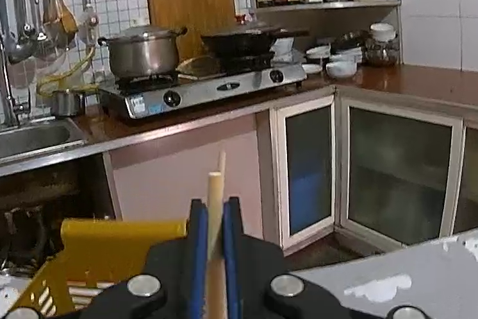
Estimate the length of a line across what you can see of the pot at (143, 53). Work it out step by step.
Physical size ≈ 17.1 cm
Edge pixels: (141, 26), (146, 77)
Size in pixels = √((146 − 141)² + (77 − 26)²) = 51 px
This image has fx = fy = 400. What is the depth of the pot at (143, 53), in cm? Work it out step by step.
Depth = focal length × physical size / size in pixels = 400 × 17.1 / 51 = 134.1 cm
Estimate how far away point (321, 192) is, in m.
1.569
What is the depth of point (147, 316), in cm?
6.9
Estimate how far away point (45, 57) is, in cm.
145.3
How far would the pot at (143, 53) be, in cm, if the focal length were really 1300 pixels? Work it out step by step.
Depth = focal length × physical size / size in pixels = 1300 × 17.1 / 51 = 435.9 cm
